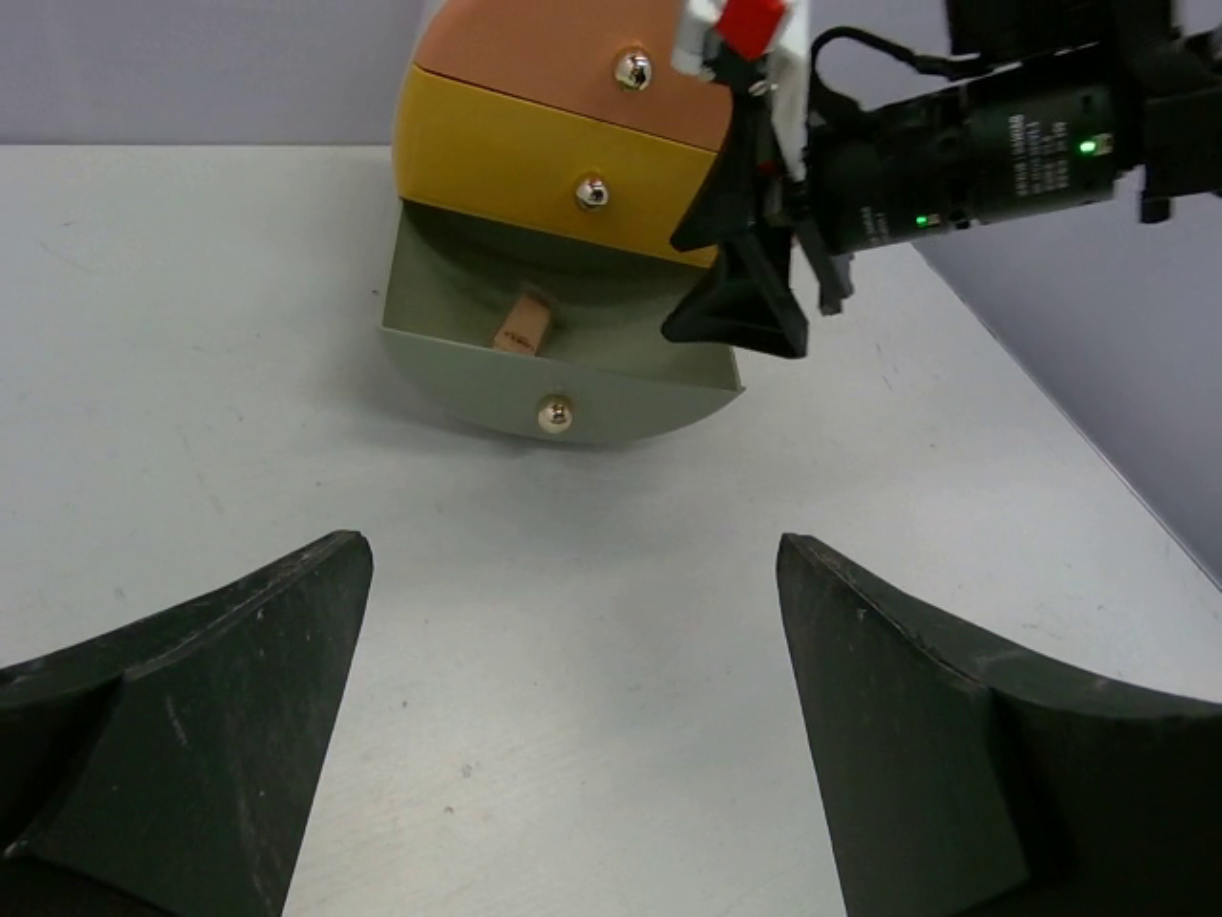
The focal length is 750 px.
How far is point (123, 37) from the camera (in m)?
0.490
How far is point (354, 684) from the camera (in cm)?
37.4
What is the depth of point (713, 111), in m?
0.410
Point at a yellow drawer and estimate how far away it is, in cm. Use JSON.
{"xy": [485, 153], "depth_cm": 42.8}
